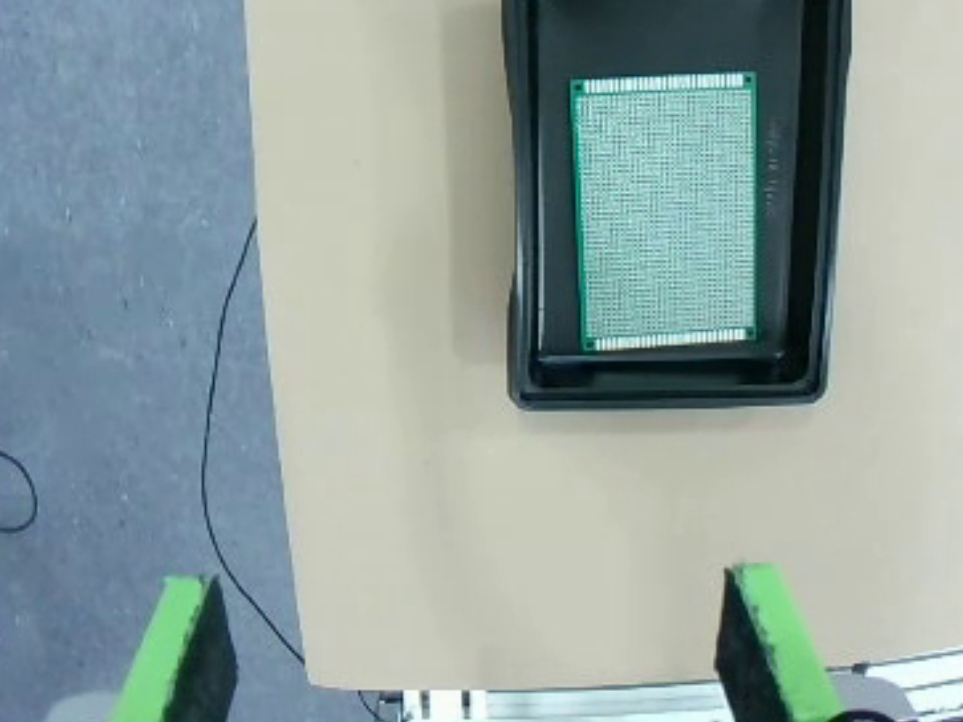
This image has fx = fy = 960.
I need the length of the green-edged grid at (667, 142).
11.9 centimetres.
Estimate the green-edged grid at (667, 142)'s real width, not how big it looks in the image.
8.0 centimetres.
